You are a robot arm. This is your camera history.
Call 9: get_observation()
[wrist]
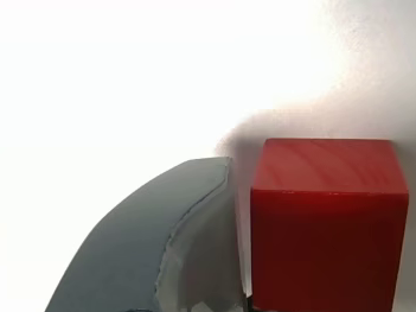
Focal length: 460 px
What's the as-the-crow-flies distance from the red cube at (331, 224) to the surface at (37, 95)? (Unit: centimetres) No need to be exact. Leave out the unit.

11

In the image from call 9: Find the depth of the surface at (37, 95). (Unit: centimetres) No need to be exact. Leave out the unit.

16

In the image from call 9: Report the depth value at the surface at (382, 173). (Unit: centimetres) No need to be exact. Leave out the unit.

12

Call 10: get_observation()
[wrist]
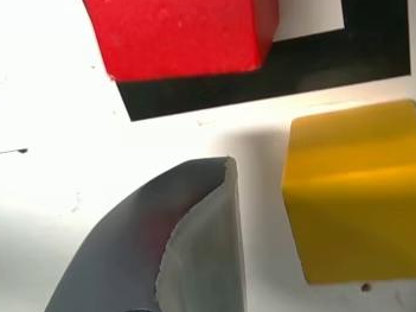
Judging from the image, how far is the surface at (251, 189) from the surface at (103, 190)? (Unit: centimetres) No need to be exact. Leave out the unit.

6

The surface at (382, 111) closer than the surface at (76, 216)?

Yes.

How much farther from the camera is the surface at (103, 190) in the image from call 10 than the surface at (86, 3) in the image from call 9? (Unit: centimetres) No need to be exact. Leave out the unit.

5

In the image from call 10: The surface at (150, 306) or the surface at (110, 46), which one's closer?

surface at (150, 306)

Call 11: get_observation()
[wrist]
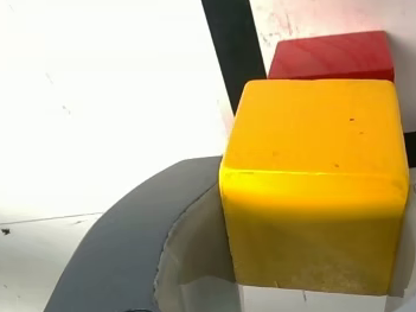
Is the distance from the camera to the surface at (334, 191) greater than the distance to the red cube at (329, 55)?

No.

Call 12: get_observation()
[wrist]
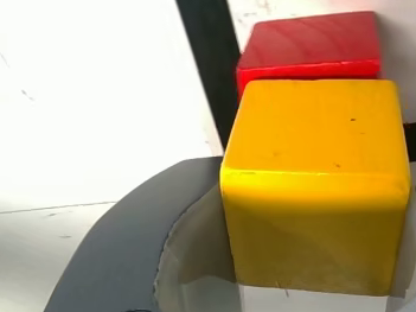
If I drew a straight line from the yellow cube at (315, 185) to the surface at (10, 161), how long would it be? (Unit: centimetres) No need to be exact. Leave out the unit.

18

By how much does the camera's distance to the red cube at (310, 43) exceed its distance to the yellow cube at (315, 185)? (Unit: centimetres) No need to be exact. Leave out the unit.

5

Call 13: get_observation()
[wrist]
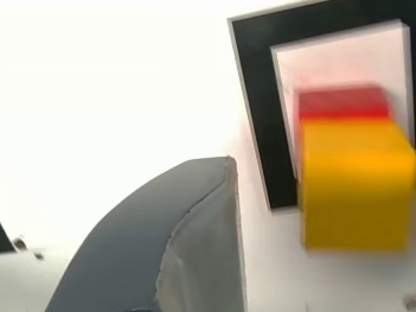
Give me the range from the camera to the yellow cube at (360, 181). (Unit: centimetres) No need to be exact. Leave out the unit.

16

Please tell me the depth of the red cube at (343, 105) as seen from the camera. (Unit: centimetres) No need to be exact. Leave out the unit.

20

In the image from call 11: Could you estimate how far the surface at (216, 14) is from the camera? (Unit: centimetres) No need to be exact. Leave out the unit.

18

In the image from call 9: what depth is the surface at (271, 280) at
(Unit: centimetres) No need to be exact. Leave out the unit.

12

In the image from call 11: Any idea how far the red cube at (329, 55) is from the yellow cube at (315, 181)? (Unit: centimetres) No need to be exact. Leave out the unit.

8

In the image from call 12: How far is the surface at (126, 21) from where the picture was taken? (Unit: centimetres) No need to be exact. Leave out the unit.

18

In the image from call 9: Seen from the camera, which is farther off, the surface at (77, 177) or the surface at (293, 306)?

surface at (77, 177)

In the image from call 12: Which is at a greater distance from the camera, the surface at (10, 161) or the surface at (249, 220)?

surface at (10, 161)

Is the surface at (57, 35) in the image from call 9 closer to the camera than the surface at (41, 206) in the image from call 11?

Yes.

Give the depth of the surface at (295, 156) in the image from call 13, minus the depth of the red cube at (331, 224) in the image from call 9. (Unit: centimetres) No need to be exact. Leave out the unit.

14

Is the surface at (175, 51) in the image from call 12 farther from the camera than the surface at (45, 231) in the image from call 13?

No.

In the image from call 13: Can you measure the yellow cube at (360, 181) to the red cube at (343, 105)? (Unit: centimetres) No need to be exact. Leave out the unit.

5

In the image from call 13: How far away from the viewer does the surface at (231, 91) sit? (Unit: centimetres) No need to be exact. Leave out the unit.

24

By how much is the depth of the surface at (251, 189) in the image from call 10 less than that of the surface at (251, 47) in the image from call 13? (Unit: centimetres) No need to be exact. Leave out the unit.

5

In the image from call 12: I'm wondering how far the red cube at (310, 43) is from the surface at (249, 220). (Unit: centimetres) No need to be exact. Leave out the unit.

7

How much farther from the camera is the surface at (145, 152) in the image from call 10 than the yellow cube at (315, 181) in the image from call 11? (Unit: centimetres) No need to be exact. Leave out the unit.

9

